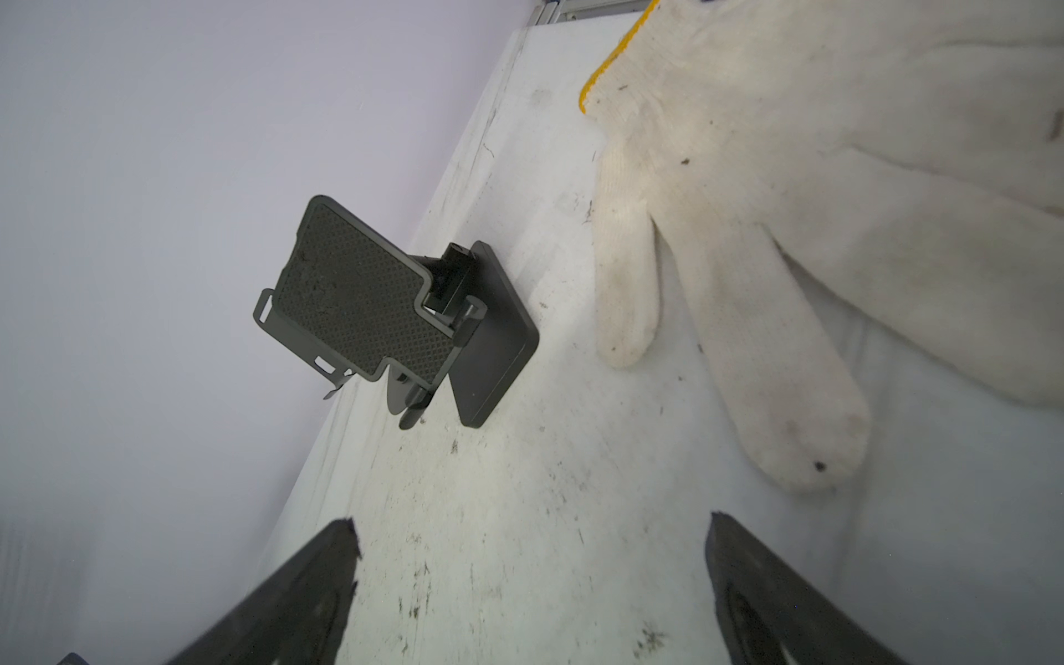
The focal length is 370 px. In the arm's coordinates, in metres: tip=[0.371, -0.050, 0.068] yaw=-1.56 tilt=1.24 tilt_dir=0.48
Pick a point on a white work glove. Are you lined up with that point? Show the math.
White work glove: at (851, 130)
Going straight down, the gripper lands at: (650, 539)
Offset right in the picture: about 0.091 m
Offset up in the picture: about 0.093 m
Picture right, in the arm's axes = (cos(yaw), sin(yaw)) = (cos(-1.56), sin(-1.56)) = (0.011, -1.000)
Picture up, in the arm's axes = (-sin(yaw), cos(yaw)) = (1.000, 0.011)
Move = offset right * picture right + offset up * picture up = 0.091 * (0.011, -1.000) + 0.093 * (1.000, 0.011) = (0.094, -0.090) m
New position = tip + move = (0.371, -0.050) + (0.094, -0.090) = (0.465, -0.140) m
Length of the move = sqrt(0.094^2 + (-0.090)^2) = 0.130 m
Lined up (within 0.02 m)? 0.130 >= 0.02, so no
